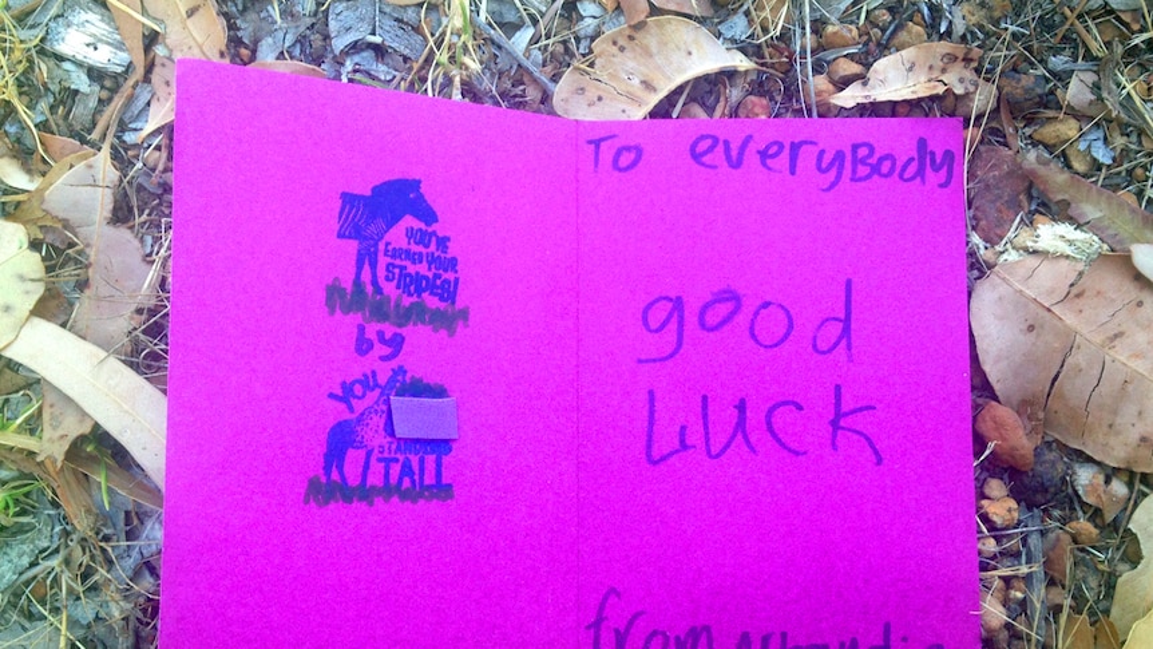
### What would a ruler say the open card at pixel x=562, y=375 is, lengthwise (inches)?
7.9

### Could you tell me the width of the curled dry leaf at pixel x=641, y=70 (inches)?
0.9

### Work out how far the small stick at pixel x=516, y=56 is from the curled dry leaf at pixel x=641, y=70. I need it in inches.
1.3

